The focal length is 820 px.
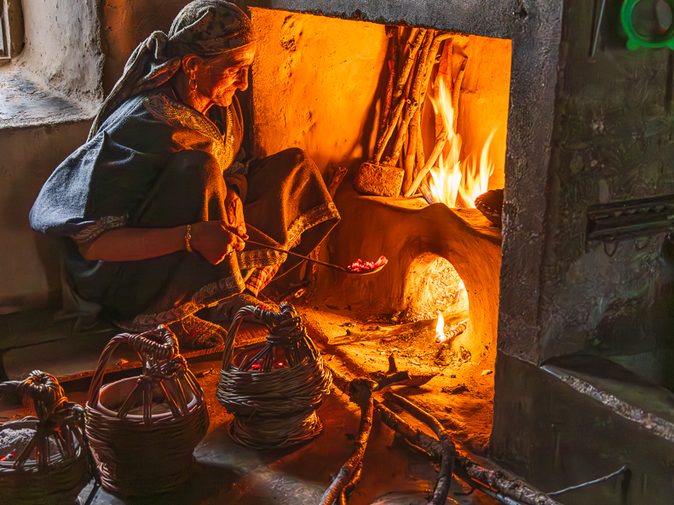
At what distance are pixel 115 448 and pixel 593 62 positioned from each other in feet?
5.95

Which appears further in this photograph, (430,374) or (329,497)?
(430,374)

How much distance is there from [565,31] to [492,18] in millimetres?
294

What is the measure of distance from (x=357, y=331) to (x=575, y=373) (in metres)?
1.56

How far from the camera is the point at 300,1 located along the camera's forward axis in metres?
3.44

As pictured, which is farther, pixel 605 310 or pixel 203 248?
pixel 203 248

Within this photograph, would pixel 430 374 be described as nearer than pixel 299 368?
No

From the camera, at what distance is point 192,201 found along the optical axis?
3195 mm

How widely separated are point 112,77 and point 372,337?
1693 mm

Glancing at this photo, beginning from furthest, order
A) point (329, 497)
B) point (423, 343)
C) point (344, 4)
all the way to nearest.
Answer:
1. point (423, 343)
2. point (344, 4)
3. point (329, 497)

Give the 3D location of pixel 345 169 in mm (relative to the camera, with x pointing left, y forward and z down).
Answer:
(-44, 4229, -428)

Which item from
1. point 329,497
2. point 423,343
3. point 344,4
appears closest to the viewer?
point 329,497

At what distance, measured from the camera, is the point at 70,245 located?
3.38m

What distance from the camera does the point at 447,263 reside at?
4.10m

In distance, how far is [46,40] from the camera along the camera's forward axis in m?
4.10

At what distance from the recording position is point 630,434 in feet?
7.57

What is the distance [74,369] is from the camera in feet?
10.8

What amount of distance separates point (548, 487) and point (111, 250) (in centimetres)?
180

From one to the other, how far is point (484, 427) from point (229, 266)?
46.5 inches

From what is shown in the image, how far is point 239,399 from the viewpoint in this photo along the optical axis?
110 inches

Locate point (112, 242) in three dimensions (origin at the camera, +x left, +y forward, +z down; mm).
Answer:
(862, 3160, -39)

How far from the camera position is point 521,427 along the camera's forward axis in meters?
2.68

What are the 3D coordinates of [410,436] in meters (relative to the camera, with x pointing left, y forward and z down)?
(-0.26, 2.91, 0.65)
